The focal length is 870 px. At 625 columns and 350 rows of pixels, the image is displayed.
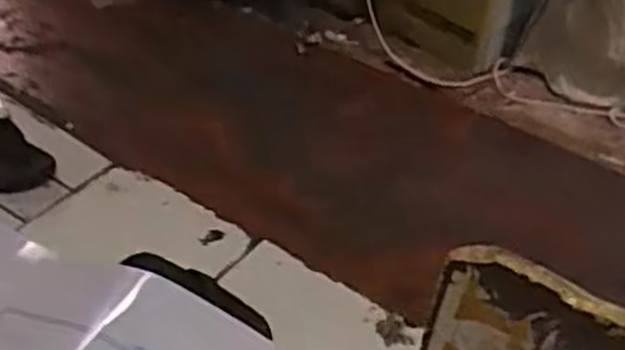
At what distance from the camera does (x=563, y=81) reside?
169.3 cm

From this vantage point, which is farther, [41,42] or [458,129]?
[41,42]

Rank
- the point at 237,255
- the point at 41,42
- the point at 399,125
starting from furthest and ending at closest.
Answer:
the point at 41,42 > the point at 399,125 > the point at 237,255

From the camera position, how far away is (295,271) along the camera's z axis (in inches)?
49.46

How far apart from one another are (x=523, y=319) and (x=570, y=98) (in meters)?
0.99

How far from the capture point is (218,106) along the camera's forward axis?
156.7 cm

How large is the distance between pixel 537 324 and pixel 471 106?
977 millimetres

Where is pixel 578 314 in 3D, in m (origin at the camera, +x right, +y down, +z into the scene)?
(0.204, 0.107, 0.669)

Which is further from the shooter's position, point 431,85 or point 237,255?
point 431,85

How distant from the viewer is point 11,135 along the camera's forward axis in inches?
58.64

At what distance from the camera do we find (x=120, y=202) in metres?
1.34

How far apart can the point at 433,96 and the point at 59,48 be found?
753 mm

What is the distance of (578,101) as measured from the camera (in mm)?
1603

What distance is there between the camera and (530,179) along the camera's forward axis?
4.877 ft

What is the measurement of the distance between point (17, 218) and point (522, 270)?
89.3cm

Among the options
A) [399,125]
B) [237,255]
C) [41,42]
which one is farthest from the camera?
[41,42]

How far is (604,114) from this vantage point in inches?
63.47

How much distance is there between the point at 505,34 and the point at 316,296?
72.0cm

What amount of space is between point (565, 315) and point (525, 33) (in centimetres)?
103.1

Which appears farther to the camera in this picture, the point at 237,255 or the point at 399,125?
the point at 399,125

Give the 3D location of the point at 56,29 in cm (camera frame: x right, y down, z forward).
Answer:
(-52.1, -29.6, 177.4)

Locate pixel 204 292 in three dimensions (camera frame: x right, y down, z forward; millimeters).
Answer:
(-150, 162, 1201)

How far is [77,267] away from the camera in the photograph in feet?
3.97
